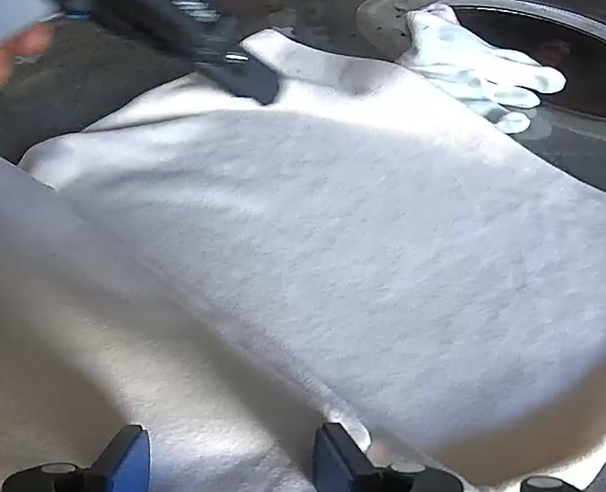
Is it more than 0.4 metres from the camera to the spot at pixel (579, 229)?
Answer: No
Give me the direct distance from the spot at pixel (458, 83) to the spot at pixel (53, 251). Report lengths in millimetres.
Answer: 262 millimetres
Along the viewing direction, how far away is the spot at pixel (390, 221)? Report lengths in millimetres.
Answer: 260 millimetres
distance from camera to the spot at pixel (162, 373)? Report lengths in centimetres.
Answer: 17.7 centimetres
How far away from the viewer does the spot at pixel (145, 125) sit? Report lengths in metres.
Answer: 0.301 metres
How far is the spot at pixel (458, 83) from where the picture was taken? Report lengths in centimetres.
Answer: 36.7 centimetres
